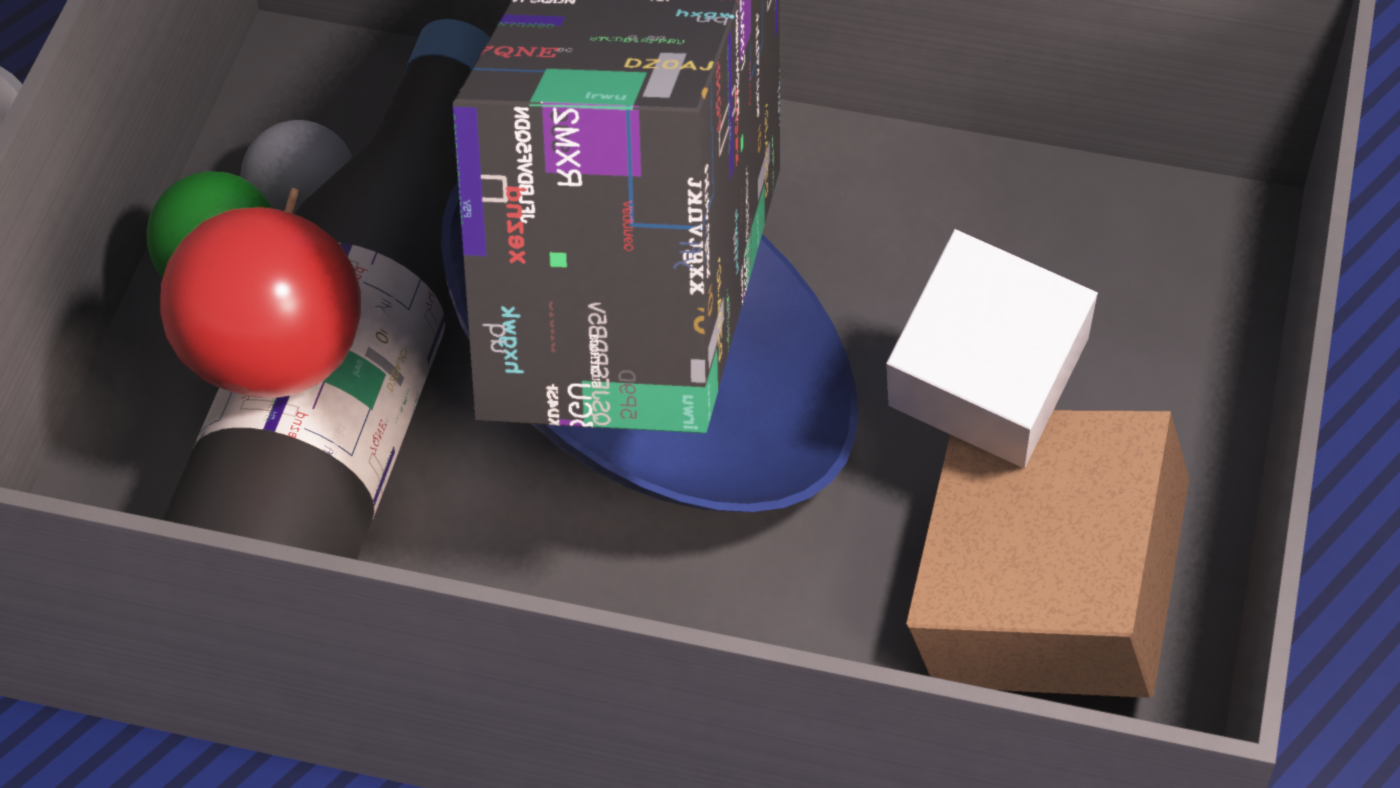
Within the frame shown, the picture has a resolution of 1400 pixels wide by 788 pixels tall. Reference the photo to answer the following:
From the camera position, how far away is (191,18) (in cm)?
91.5

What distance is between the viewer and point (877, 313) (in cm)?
89.1

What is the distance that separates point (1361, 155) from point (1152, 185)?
0.257 ft

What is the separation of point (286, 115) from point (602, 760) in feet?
1.027

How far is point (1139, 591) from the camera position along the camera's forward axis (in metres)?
0.762

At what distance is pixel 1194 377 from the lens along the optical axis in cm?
87.3

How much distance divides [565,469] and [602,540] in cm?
3.1

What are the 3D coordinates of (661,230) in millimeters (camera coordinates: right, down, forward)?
(-10, -43, 686)

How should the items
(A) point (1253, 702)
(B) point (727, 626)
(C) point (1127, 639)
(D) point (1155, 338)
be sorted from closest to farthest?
(A) point (1253, 702) → (C) point (1127, 639) → (B) point (727, 626) → (D) point (1155, 338)

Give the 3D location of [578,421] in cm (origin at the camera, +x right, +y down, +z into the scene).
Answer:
(-3.4, 0.8, 71.8)

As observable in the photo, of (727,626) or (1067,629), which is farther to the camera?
(727,626)

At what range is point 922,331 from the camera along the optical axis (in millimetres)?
770

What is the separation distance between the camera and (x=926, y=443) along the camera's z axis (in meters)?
0.859

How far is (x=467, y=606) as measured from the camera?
694mm

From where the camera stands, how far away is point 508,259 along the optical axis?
696 mm

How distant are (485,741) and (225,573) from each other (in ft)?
0.314

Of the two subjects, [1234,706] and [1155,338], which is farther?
[1155,338]

